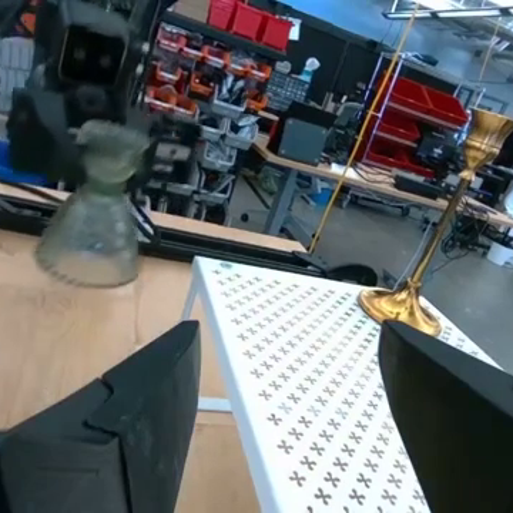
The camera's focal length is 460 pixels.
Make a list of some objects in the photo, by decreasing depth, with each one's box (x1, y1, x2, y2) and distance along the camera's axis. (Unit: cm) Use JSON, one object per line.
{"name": "red plastic bin", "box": [378, 111, 420, 142], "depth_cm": 458.0}
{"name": "red plastic bin", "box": [389, 78, 432, 114], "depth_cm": 451.5}
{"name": "black keyboard", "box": [393, 177, 443, 200], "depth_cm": 261.3}
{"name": "red plastic bin", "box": [258, 14, 294, 51], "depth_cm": 208.8}
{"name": "white perforated metal stand", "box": [185, 258, 428, 513], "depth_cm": 26.5}

